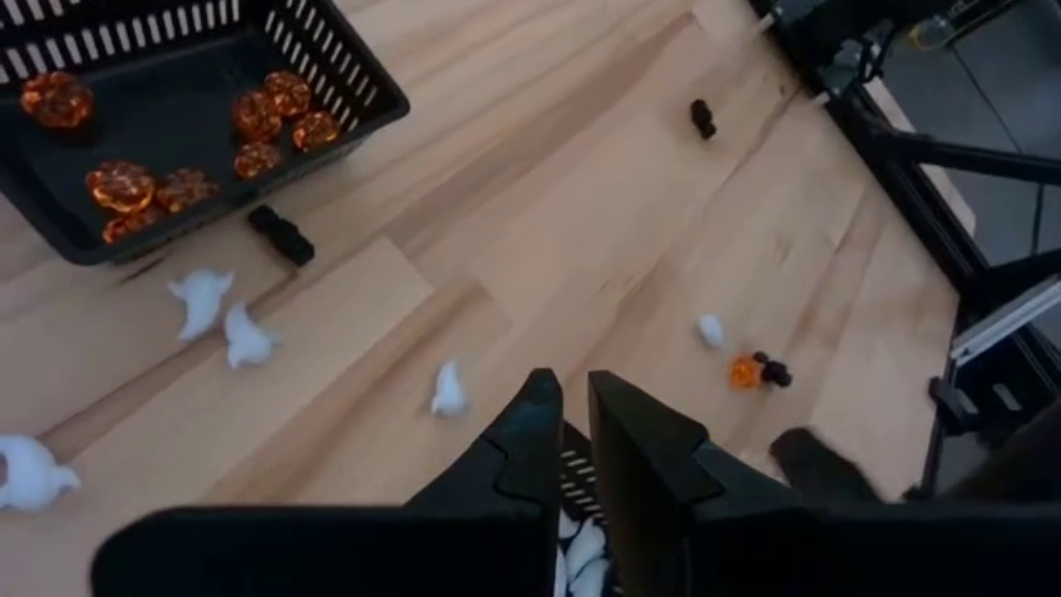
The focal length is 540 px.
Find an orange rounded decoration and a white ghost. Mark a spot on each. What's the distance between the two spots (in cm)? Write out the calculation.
Orange rounded decoration: at (57, 98), depth ≈ 22.7 cm
White ghost: at (204, 287), depth ≈ 23.7 cm
Gap across the image ≈ 9.9 cm
Depth gap = 23.7 - 22.7 = 1.0 cm
Distance = √(gap across the image² + depth gap²) = √(9.9² + 1.0²) = 10.0 cm
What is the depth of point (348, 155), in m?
0.301
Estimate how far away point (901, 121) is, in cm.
73.4
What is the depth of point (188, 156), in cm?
25.6
